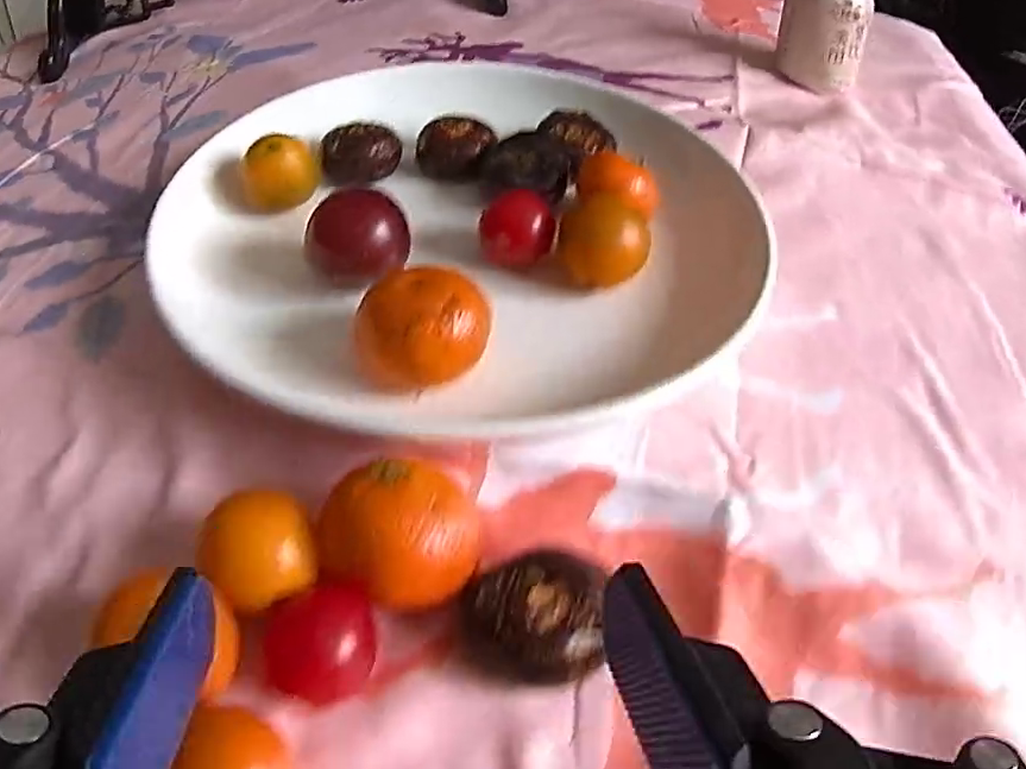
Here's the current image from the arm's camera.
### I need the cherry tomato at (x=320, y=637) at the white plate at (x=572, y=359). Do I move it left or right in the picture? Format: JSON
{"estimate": "right"}

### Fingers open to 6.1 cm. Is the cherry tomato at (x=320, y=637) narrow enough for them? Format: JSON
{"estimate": true}

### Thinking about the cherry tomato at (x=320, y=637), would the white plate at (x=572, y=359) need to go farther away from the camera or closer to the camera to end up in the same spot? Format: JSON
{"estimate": "closer"}

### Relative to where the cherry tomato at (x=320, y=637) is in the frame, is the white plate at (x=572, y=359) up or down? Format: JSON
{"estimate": "up"}

